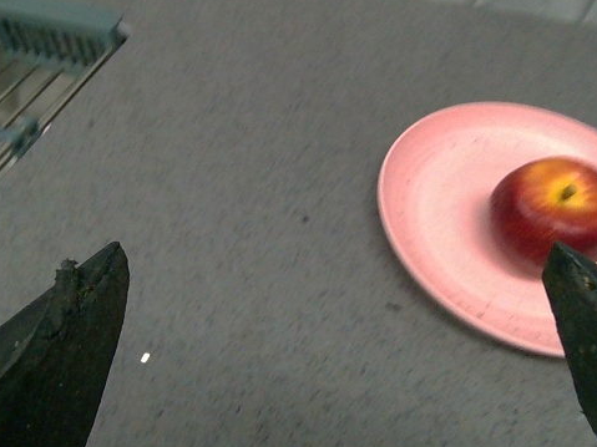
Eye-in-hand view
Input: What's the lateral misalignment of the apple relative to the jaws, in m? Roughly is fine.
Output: 0.16 metres right
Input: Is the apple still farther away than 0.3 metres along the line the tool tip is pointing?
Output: nope
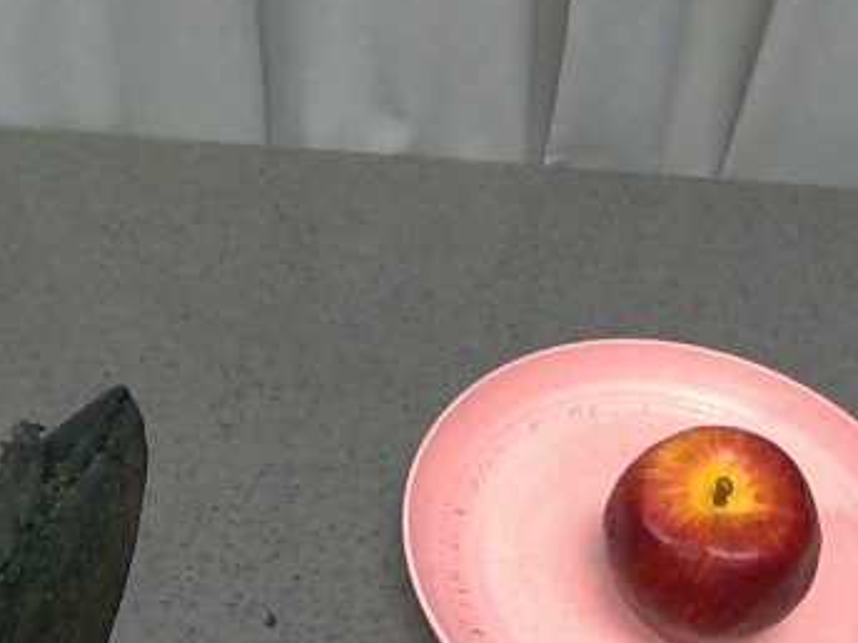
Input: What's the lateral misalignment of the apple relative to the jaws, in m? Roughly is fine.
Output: 0.08 metres right
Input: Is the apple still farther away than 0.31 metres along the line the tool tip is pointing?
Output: nope
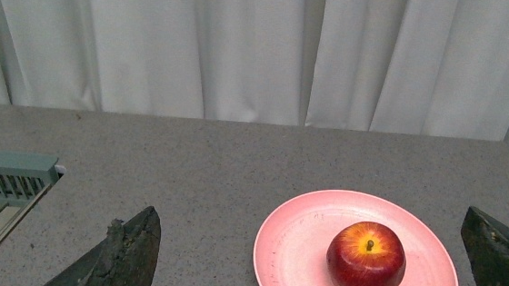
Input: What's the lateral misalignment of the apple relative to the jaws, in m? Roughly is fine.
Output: 0.08 metres right
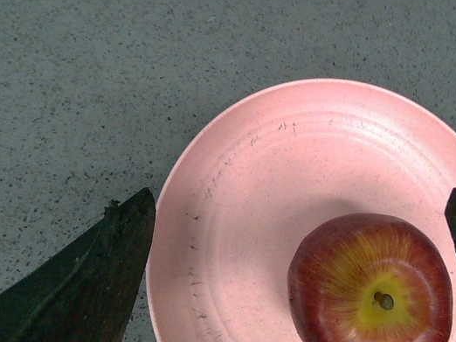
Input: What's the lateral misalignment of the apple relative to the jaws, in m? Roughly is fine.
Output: 0.04 metres right
